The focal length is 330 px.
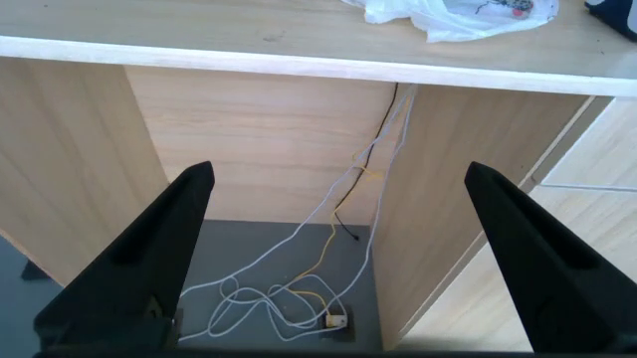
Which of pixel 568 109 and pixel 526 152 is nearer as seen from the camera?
pixel 568 109

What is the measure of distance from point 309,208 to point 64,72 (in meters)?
0.818

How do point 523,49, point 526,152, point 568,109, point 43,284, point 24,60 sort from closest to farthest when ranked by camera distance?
1. point 523,49
2. point 568,109
3. point 526,152
4. point 24,60
5. point 43,284

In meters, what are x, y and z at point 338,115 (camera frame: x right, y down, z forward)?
(0.052, -0.201, 0.942)

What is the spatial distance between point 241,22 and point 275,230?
1.030 metres

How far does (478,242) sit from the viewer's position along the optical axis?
1.778 ft

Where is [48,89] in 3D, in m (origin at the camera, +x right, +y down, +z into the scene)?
(-0.500, -0.182, 0.609)

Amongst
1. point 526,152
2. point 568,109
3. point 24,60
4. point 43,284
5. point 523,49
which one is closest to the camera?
point 523,49

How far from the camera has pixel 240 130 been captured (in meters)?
0.985

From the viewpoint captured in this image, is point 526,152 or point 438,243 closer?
point 526,152

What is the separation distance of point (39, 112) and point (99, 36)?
443mm

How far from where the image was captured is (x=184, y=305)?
43.93 inches

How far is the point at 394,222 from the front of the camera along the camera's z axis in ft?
3.270

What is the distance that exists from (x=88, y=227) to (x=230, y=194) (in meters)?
0.504

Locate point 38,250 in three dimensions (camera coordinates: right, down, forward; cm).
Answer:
(-52.2, 11.5, 61.6)

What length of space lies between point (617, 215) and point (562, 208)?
0.083 meters

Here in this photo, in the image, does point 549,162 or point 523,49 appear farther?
point 549,162

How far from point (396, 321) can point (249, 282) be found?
51.5 centimetres

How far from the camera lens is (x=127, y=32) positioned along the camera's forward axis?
290mm

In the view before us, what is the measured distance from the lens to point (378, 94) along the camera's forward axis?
0.890 m

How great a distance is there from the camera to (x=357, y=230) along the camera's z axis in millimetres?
1314

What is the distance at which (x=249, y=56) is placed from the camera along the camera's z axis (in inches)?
10.77

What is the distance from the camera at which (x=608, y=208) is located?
0.441 m
